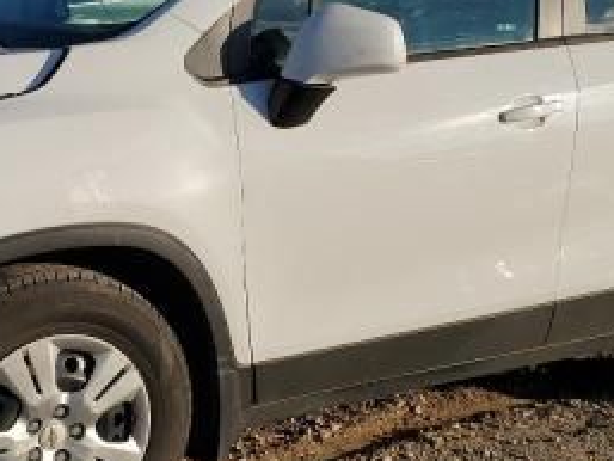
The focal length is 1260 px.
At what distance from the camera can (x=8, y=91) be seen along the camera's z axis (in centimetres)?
292

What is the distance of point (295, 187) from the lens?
3.21 metres

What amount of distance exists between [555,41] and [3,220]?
1.84m

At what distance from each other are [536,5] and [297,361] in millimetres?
1325

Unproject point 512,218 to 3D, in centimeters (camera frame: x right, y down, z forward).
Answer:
(59, -3, 368)

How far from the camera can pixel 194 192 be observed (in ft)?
10.0

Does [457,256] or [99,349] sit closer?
[99,349]

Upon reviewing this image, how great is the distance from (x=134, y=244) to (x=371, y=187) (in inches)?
27.9

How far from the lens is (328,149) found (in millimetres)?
3262

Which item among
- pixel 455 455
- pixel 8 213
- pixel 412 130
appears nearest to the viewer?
pixel 8 213

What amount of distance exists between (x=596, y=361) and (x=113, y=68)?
9.38 feet

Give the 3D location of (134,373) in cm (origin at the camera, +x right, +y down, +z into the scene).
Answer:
(-42, 35, 304)

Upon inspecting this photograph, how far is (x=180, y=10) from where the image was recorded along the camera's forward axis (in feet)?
10.4

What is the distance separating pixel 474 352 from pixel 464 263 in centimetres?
30

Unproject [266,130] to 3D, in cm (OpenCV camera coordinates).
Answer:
(-10, -25, 318)

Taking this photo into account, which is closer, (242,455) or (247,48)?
(247,48)

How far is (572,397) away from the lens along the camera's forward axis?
471cm

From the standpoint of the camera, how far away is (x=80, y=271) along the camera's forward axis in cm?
294

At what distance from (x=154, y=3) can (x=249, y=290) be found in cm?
80

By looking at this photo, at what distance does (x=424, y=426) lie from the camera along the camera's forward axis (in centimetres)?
430

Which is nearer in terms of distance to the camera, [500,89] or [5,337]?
[5,337]

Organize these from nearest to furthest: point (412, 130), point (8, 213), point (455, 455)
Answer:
1. point (8, 213)
2. point (412, 130)
3. point (455, 455)

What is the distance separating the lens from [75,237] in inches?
113
